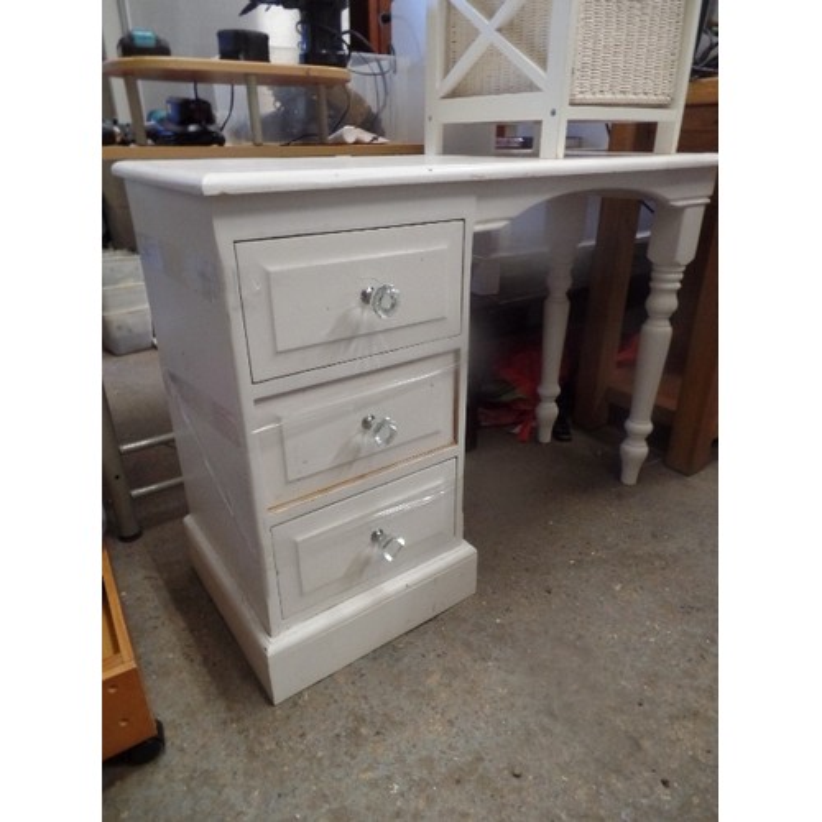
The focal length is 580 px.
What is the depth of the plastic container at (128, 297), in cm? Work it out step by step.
Opposite edges: (102, 300), (146, 293)
True size ≈ 16.0 cm
Apparent size = √((146 - 102)² + (300 - 293)²) = 45 px
Distance = focal length · true size / apparent size = 580 · 16.0 / 45 = 206.2 cm
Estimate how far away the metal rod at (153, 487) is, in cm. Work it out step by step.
Opposite edges: (130, 495), (183, 481)
True size ≈ 10.5 cm
Apparent size = √((183 - 130)² + (495 - 481)²) = 55 px
Distance = focal length · true size / apparent size = 580 · 10.5 / 55 = 110.7 cm
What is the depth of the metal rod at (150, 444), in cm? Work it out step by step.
Opposite edges: (119, 449), (174, 437)
True size ≈ 11.0 cm
Apparent size = √((174 - 119)² + (449 - 437)²) = 56 px
Distance = focal length · true size / apparent size = 580 · 11.0 / 56 = 113.9 cm
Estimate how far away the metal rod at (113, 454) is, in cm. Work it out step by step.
Opposite edges: (102, 387), (140, 535)
True size ≈ 28.0 cm
Apparent size = √((140 - 102)² + (535 - 387)²) = 153 px
Distance = focal length · true size / apparent size = 580 · 28.0 / 153 = 106.1 cm
